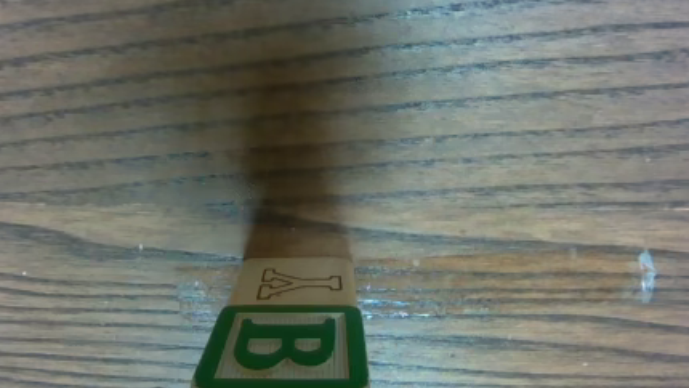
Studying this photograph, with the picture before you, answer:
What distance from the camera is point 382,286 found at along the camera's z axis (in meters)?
0.143

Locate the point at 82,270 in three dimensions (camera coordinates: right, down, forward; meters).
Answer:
(-0.072, 0.021, 0.138)

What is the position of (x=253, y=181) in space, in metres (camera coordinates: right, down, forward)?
(-0.023, -0.003, 0.133)

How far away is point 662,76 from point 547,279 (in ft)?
0.188

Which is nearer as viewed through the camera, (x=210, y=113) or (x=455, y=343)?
(x=210, y=113)

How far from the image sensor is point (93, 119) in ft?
0.418

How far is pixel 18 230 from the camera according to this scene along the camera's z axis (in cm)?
13.4

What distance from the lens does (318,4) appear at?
0.123m

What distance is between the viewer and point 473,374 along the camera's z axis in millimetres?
152

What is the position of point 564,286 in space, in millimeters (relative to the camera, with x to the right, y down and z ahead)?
(61, 26, 145)

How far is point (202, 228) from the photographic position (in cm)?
13.6

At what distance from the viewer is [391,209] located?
137 mm

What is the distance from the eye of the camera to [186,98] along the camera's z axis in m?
0.127

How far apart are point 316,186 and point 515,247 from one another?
56 millimetres

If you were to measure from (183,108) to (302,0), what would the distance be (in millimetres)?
38

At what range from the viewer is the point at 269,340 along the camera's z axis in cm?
9.6

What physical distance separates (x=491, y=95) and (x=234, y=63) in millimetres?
62

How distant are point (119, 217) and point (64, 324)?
0.038 meters

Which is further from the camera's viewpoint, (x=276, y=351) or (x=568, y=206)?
(x=568, y=206)

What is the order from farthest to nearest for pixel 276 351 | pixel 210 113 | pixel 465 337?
pixel 465 337, pixel 210 113, pixel 276 351

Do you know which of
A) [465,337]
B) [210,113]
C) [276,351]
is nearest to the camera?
[276,351]
